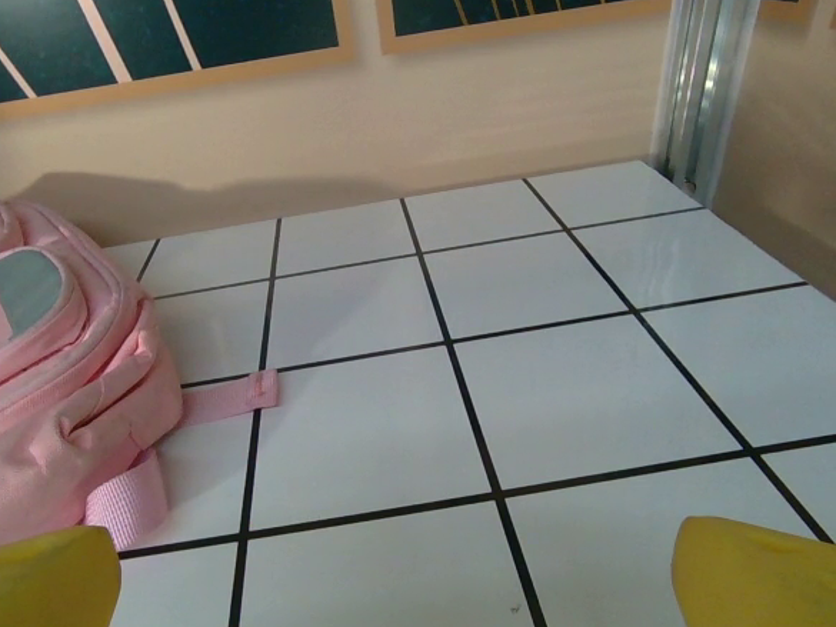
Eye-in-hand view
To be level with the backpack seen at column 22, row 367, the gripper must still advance 0.132 meters.
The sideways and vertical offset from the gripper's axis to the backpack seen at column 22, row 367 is 0.148 meters left and 0.038 meters down.
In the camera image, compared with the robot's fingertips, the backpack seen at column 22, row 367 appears higher.
